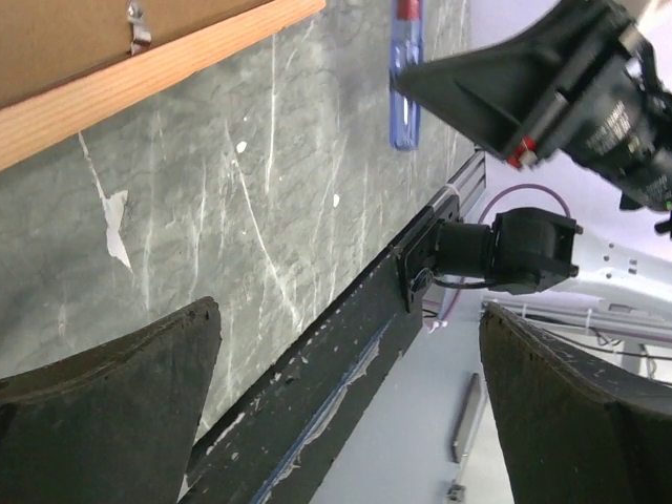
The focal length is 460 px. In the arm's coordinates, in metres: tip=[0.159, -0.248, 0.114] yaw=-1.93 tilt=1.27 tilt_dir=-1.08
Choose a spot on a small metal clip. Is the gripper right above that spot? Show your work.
Small metal clip: at (141, 36)
Spot straight below the gripper: (132, 284)
Offset right in the picture: about -0.007 m
Offset up in the picture: about 0.098 m
Picture right, in the arm's axes = (cos(yaw), sin(yaw)) = (cos(-1.93), sin(-1.93)) = (-0.352, -0.936)
Picture up, in the arm's axes = (-sin(yaw), cos(yaw)) = (0.936, -0.352)
Move = offset right * picture right + offset up * picture up = -0.007 * (-0.352, -0.936) + 0.098 * (0.936, -0.352) = (0.094, -0.028) m
Target = tip + move = (0.159, -0.248) + (0.094, -0.028) = (0.253, -0.276) m
Length of the move = sqrt(0.094^2 + (-0.028)^2) = 0.098 m
Lined up (within 0.02 m)? 0.098 >= 0.02, so no
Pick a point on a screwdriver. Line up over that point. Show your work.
Screwdriver: at (406, 41)
Spot straight below the gripper: (132, 284)
Offset right in the picture: about 0.130 m
Offset up in the picture: about 0.134 m
Picture right, in the arm's axes = (cos(yaw), sin(yaw)) = (cos(-1.93), sin(-1.93)) = (-0.352, -0.936)
Picture up, in the arm's axes = (-sin(yaw), cos(yaw)) = (0.936, -0.352)
Move = offset right * picture right + offset up * picture up = 0.130 * (-0.352, -0.936) + 0.134 * (0.936, -0.352) = (0.080, -0.169) m
Target = tip + move = (0.159, -0.248) + (0.080, -0.169) = (0.239, -0.417) m
Length of the move = sqrt(0.080^2 + (-0.169)^2) = 0.187 m
Lined up already (within 0.02 m)? 0.187 >= 0.02, so no
